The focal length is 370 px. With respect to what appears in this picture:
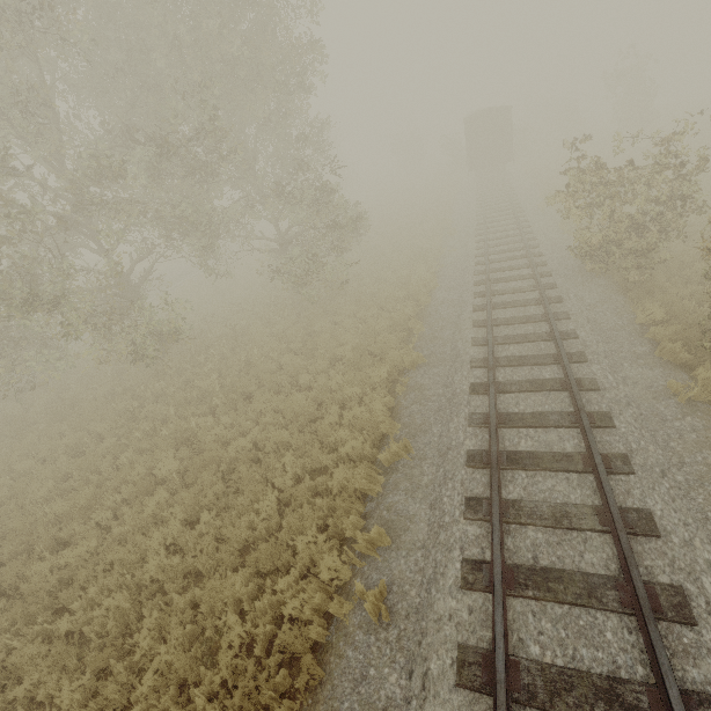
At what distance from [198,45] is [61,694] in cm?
1547

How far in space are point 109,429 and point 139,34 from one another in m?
13.4

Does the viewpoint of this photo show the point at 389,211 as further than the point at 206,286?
Yes

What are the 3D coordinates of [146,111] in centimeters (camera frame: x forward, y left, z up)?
(1289, 724, 844)

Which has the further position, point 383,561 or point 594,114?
point 594,114

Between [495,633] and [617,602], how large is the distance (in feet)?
4.96

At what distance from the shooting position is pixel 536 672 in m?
3.99

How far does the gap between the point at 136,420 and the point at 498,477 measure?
11.0 meters

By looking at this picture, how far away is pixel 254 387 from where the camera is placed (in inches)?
460

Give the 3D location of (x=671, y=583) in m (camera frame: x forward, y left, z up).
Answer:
(4.40, -3.77, -2.72)

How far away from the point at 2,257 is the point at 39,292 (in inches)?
46.8

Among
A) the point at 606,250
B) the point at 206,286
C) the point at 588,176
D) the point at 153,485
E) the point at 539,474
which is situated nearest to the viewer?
the point at 539,474

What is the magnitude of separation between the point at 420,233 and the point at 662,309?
1600 cm

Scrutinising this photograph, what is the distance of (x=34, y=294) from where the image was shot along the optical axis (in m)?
9.29

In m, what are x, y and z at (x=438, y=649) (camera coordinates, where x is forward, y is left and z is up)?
(4.45, -1.00, -3.54)

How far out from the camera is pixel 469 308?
11.8 m

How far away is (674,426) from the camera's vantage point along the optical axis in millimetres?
6408

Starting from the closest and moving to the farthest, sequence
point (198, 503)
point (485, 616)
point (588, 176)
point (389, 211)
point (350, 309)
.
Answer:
point (485, 616) < point (198, 503) < point (588, 176) < point (350, 309) < point (389, 211)

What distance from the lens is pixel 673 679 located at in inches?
140

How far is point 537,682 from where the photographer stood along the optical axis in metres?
3.92

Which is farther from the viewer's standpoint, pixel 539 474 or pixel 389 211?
pixel 389 211

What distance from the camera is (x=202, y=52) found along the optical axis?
11.4 m

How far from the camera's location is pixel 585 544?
197 inches
